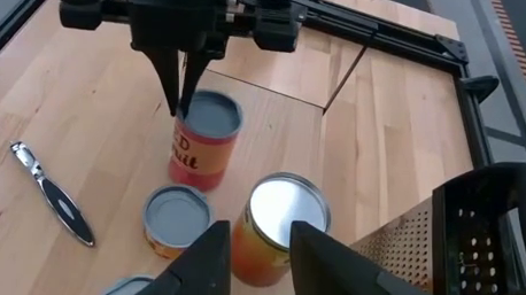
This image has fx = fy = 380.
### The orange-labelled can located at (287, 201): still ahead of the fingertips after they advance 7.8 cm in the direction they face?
Yep

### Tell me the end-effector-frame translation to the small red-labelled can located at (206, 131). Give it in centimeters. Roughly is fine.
Go 3 cm left, 3 cm down and 24 cm forward.

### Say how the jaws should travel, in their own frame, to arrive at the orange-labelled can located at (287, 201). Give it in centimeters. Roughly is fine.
The fingertips will meet the orange-labelled can located at (287, 201) after a gripper-frame move of 4 cm right, 7 cm down and 18 cm forward.

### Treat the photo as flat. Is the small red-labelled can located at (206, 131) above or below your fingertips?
The small red-labelled can located at (206, 131) appears above the fingertips in the photo.

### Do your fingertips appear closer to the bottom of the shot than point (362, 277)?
Nope.

